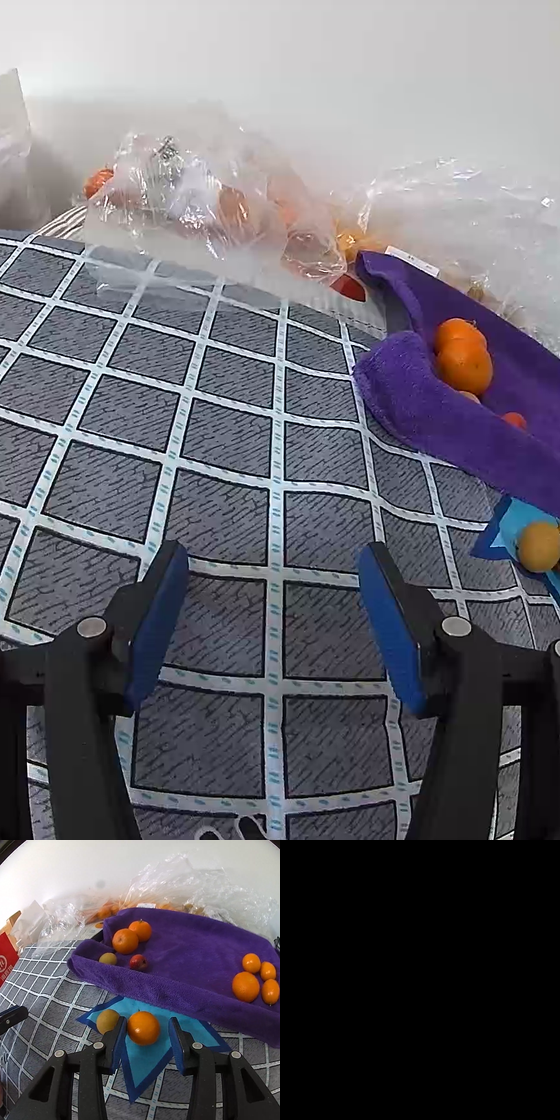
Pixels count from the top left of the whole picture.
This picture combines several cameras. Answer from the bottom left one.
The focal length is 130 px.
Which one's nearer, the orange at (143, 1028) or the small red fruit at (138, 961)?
orange
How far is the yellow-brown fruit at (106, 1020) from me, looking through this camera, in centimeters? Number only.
12
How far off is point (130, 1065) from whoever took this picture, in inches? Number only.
4
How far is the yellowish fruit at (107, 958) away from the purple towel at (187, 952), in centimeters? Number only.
12
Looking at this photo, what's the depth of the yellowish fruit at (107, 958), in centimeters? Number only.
18
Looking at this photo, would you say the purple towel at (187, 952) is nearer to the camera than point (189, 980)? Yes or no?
No
